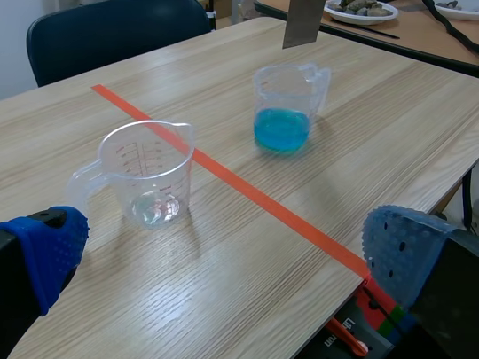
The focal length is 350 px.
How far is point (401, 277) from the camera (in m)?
0.10
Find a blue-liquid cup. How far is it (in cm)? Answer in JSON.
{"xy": [293, 116], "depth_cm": 43.2}
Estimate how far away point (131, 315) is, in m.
0.31
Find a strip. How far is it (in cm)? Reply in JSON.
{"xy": [275, 208], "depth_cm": 39.7}
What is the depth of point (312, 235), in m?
0.37
